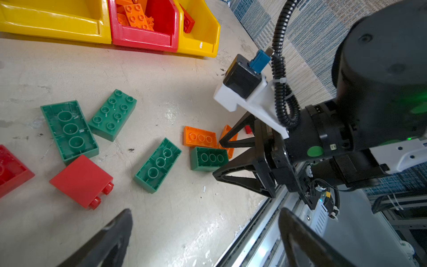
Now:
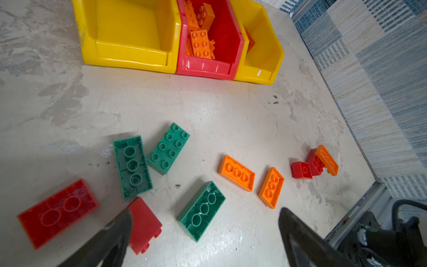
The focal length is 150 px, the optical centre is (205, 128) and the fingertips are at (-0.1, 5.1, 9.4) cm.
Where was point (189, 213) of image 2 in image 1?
[144, 167]
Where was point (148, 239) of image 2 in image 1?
[96, 193]
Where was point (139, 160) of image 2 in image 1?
[79, 124]
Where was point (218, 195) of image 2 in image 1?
[174, 150]
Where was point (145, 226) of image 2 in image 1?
[91, 181]
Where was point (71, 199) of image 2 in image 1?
out of view
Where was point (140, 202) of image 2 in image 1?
[83, 159]
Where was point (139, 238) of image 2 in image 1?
[85, 194]
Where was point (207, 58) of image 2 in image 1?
[145, 29]
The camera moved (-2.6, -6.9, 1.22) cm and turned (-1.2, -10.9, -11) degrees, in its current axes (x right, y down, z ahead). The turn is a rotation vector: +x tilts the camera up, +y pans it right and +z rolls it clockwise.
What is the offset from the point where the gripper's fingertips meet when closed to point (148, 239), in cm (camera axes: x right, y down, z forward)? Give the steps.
Same point in image 1: (96, 193)
Lens distortion: small
Corrected for the turn = (96, 193) rotated by (1.2, 10.9, 11) degrees = (127, 166)
Shift in y = 166 − 239 = -73 px
Pixels from centre = 166 − 128 = 38 px
Depth = (focal length × move down − pixels from centre × move ahead) / shift = (150 × (-6.9) − 38 × 1.22) / (-73) = (-1035 − 46.36) / (-73) = -1081.36 / (-73) = 14.8 cm
Right of the camera ≈ -5.6 cm
Down from the camera ≈ 10.3 cm
From the fingertips = (right, down, depth) − fingertips = (-5.6, 10.3, 14.8) − (-0.1, 5.1, 9.4) = (-5.5, 5.2, 5.4) cm
Would closing now pinch that exact spot? no
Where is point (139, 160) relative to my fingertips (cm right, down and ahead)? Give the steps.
Same point in image 1: (79, 124)
Lens distortion: small
Corrected for the turn = (79, 124) rotated by (1.2, 10.9, 11) degrees = (124, 103)
Shift in y = 103 − 160 = -57 px
Pixels from centre = 103 − 128 = -25 px
Depth = (focal length × move down − pixels from centre × move ahead) / shift = (150 × (-6.9) − (-25) × 1.22) / (-57) = (-1035 − (-30.5)) / (-57) = -1004.5 / (-57) = 17.6 cm
Right of the camera ≈ -7.7 cm
Down from the camera ≈ 3.4 cm
From the fingertips = (right, down, depth) − fingertips = (-7.7, 3.4, 17.6) − (-0.1, 5.1, 9.4) = (-7.6, -1.7, 8.2) cm
Would closing now pinch that exact spot? no
